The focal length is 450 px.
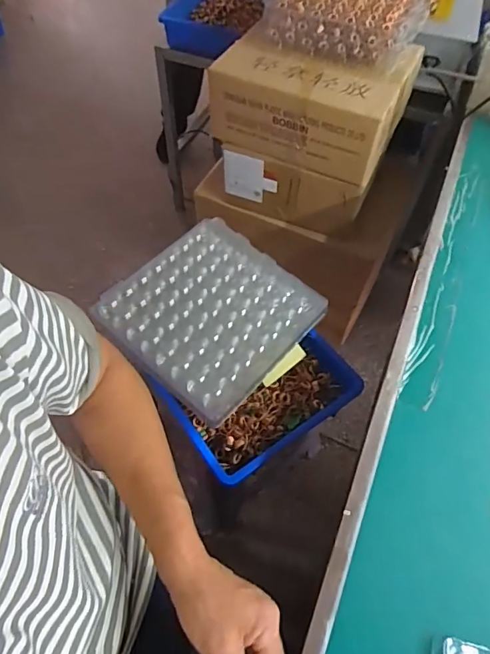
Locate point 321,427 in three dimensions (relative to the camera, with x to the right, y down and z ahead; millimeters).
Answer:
(219, 287, 1289)

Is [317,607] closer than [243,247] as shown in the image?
Yes

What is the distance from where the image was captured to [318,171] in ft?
3.12

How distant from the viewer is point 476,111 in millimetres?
853

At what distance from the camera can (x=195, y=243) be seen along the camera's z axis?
0.82 meters

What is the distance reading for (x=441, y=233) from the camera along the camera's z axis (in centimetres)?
71.4

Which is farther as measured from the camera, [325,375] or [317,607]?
[325,375]

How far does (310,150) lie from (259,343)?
44.7cm

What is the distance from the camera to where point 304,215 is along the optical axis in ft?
3.45

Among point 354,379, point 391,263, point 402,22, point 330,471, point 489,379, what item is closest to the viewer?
point 489,379

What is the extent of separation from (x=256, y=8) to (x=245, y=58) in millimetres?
496

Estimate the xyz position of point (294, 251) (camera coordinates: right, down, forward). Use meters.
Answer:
(0.124, -0.189, 1.126)

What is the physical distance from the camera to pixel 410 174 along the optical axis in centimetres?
136.5

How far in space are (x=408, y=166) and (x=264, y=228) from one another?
0.56 meters

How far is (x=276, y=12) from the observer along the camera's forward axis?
92.0cm

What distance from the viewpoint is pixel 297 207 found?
1044mm

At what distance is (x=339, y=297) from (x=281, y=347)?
0.46 m

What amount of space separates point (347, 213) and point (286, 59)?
0.34 m

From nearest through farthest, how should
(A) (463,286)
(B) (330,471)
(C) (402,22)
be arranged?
(A) (463,286) → (C) (402,22) → (B) (330,471)

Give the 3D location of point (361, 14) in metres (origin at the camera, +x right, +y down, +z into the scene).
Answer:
(0.230, -0.618, 0.892)

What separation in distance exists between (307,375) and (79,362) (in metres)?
0.47

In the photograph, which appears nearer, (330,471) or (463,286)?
(463,286)

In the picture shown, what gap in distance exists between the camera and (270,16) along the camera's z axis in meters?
0.92
